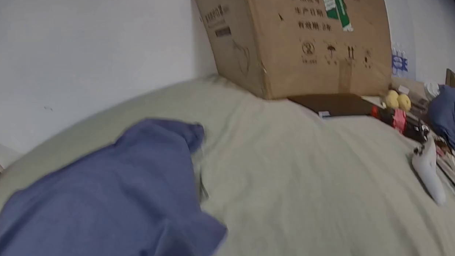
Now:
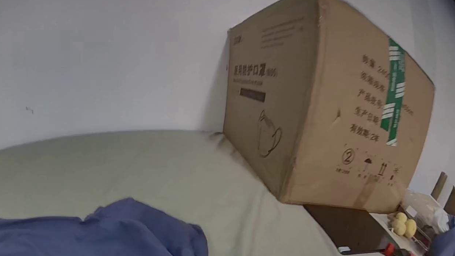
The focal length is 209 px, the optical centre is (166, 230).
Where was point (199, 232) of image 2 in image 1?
[198, 125]
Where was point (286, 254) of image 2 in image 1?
[268, 123]
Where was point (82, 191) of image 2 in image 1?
[110, 137]
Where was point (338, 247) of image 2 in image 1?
[318, 113]
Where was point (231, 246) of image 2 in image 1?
[222, 127]
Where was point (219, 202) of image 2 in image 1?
[213, 110]
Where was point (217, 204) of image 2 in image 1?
[211, 112]
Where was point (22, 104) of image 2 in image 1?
[40, 105]
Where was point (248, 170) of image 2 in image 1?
[238, 89]
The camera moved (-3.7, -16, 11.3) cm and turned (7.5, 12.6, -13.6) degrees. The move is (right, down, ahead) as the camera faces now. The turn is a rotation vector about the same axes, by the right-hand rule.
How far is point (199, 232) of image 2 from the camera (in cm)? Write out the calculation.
In image 1: (198, 125)
Lens distortion: too large to triangulate
Estimated depth: about 32.5 cm
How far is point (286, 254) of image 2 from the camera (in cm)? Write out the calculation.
In image 1: (268, 123)
Lens distortion: too large to triangulate
Estimated depth: about 30.5 cm
